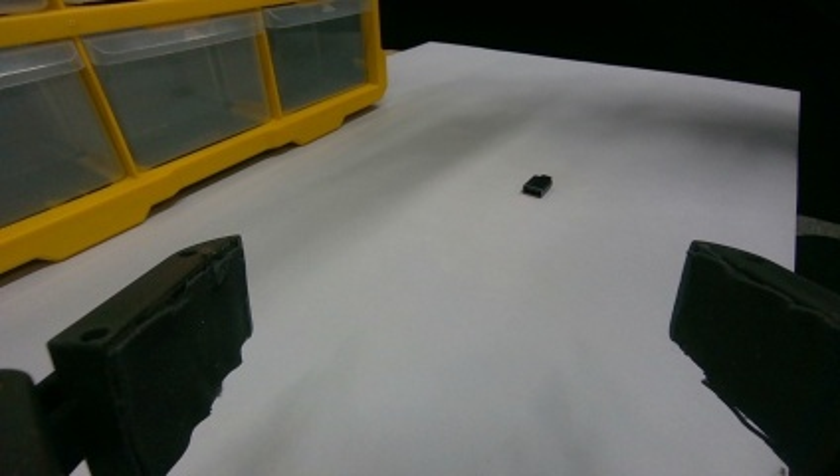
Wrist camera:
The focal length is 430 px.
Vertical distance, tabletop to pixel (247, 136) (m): 0.023
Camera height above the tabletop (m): 0.150
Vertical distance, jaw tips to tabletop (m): 0.078
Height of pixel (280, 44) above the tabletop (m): 0.080
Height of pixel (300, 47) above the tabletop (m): 0.074
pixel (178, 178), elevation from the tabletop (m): 0.016
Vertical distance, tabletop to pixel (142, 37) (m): 0.102
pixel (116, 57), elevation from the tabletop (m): 0.095
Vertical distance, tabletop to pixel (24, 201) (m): 0.033
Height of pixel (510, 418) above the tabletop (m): 0.000
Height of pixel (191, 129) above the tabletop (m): 0.040
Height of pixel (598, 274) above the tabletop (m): 0.000
